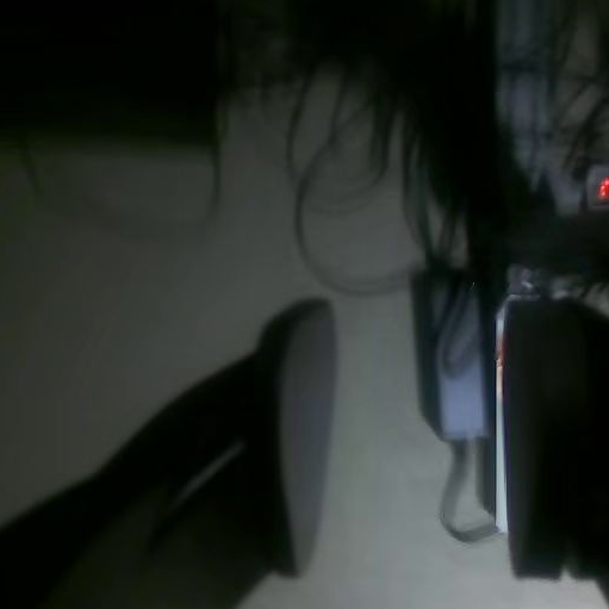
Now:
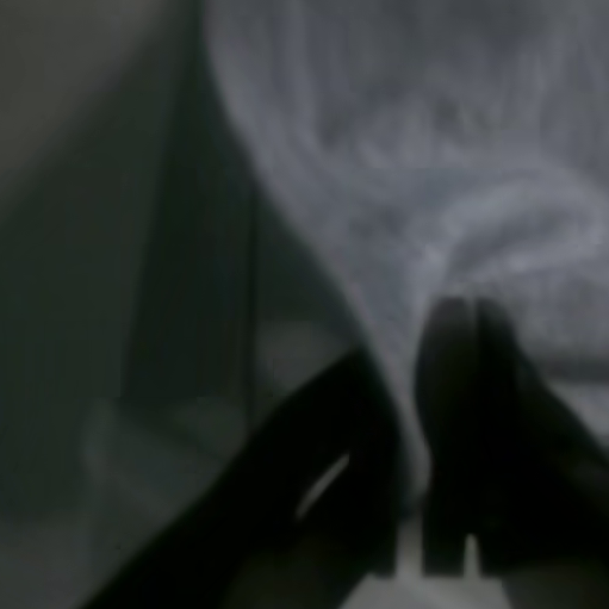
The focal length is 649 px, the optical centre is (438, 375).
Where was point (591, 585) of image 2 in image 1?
on the gripper
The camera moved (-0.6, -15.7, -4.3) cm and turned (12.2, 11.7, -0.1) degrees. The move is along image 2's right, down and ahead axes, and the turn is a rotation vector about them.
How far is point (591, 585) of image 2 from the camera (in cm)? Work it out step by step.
Same point in image 1: it moves with the camera, so can't triangulate
Depth by eye ~ 6.5 cm
